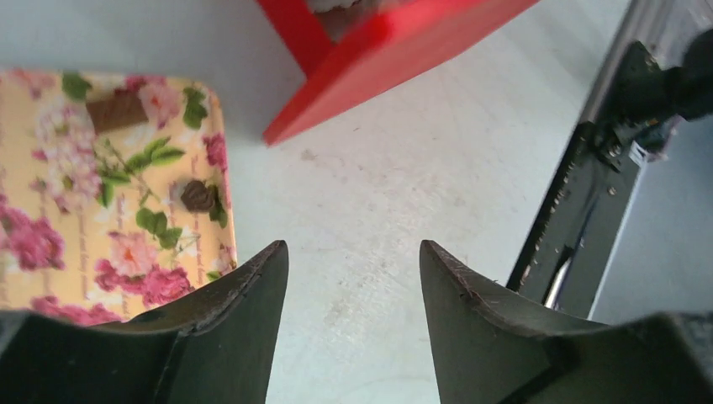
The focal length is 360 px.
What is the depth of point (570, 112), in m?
0.474
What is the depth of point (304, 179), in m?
0.325
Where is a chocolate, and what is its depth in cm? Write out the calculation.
Pixel: (117, 113)
Edge pixels: (113, 96), (121, 128)
Apparent size = √((121 - 113)² + (128 - 96)²) = 33 px
Physical size ≈ 2.3 cm
Depth = focal length × physical size / apparent size = 360 × 2.3 / 33 = 25.1 cm
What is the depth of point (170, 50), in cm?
28.8
